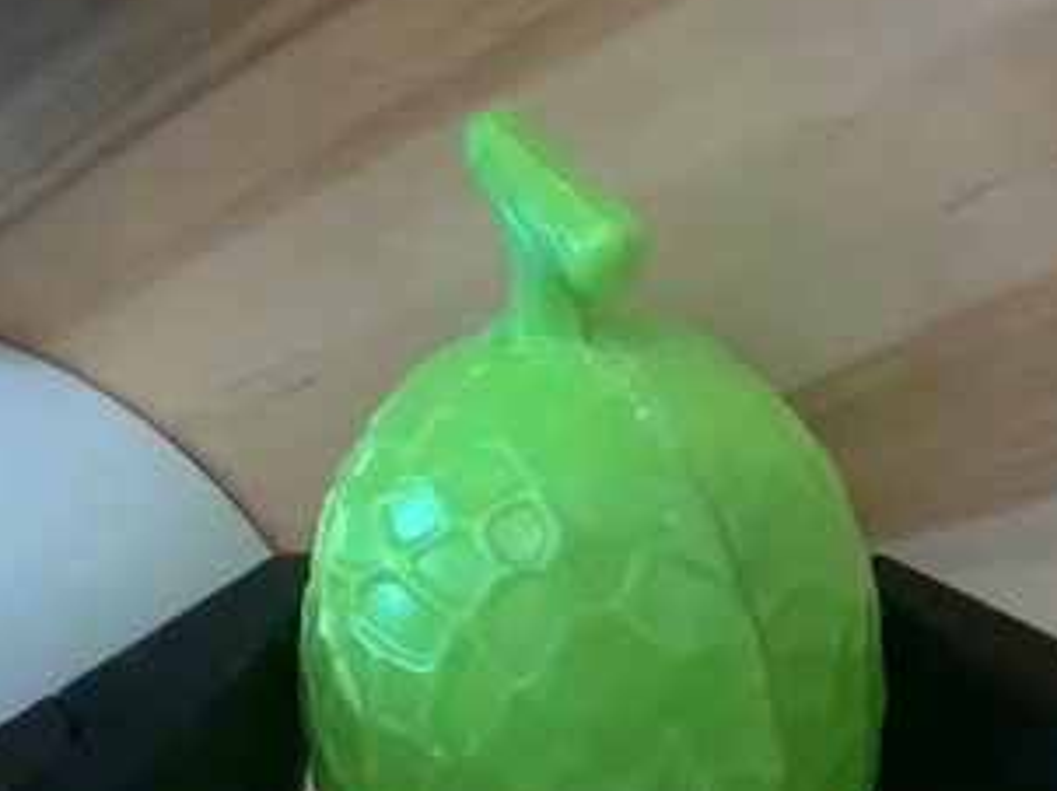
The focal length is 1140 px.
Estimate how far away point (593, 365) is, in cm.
8.3
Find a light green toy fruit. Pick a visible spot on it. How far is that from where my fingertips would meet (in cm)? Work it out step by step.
Where the fingertips would meet: at (604, 614), depth ≈ 11.0 cm
Light green toy fruit: at (596, 684), depth ≈ 7.6 cm
Forward = object depth - fingertip depth = 7.6 - 11.0 = -3.4 cm
Right of the fingertips ≈ -0.4 cm
Down from the fingertips ≈ -0.1 cm
Straight-line distance = sqrt(forward^2 + right^2 + down^2) = sqrt((-3.4)^2 + (-0.4)^2 + (-0.1)^2) = 3.4 cm
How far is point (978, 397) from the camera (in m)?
0.098
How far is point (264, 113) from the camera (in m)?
0.099
